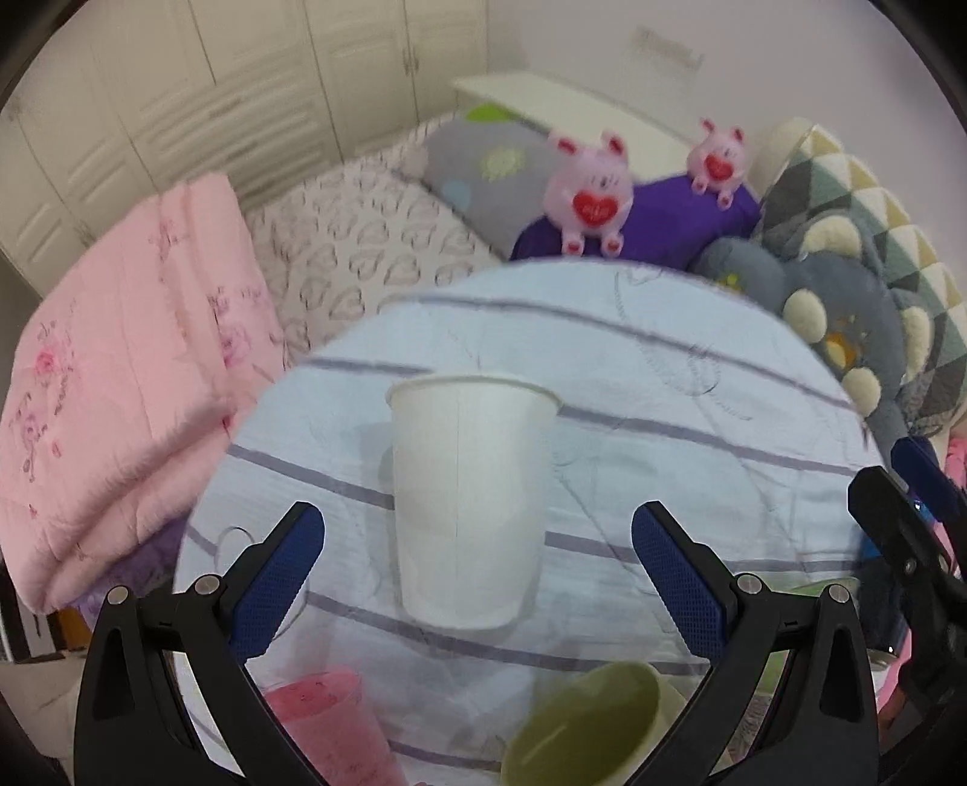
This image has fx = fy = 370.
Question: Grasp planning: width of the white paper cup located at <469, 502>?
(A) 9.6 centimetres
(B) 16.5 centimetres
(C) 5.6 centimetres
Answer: (C)

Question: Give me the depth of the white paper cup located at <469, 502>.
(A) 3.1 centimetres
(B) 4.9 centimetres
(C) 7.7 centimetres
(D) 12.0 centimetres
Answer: (D)

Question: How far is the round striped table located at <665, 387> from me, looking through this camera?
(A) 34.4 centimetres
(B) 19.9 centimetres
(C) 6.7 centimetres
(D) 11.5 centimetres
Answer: (B)

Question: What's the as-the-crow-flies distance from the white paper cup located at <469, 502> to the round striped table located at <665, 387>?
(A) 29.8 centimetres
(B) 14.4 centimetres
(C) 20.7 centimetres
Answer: (B)

